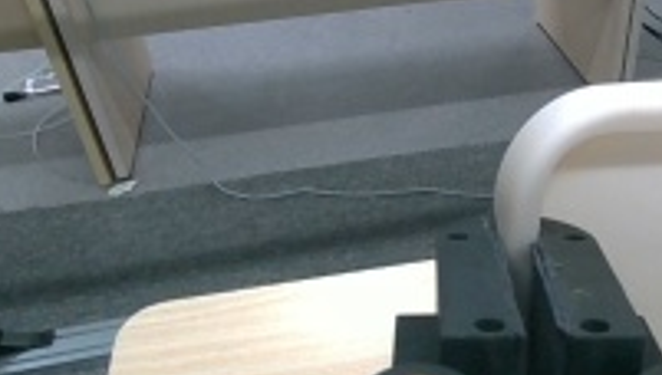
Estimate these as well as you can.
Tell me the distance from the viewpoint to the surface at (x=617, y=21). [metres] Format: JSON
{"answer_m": 1.57}
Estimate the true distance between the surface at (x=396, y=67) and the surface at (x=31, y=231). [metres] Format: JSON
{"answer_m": 1.00}
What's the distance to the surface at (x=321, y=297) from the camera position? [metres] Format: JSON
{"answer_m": 0.40}
